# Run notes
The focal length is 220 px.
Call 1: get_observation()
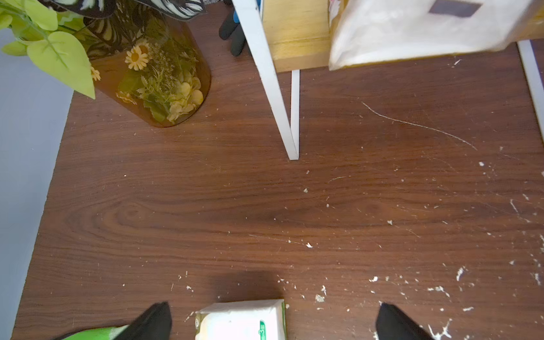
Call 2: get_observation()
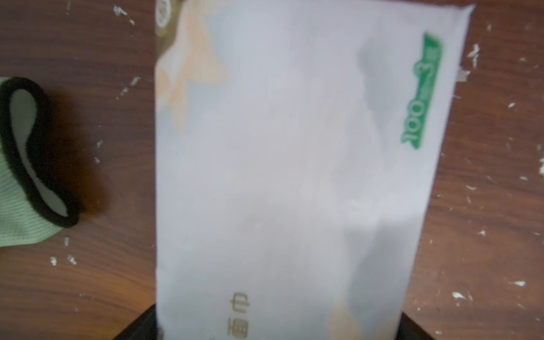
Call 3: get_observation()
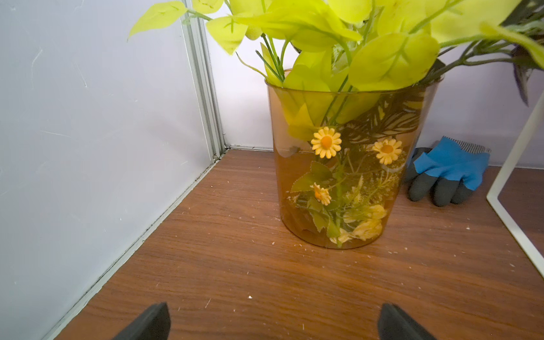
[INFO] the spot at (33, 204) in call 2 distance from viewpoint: 9.9 centimeters
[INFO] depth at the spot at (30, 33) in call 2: 11.0 centimeters
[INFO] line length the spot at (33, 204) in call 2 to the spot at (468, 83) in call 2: 22.1 centimeters
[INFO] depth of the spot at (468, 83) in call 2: 11.6 centimeters
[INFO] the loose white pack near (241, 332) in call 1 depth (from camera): 19.9 centimeters
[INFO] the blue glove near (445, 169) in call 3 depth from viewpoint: 34.2 centimeters
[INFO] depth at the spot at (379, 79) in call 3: 13.7 centimeters
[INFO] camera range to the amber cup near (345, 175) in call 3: 21.0 centimeters
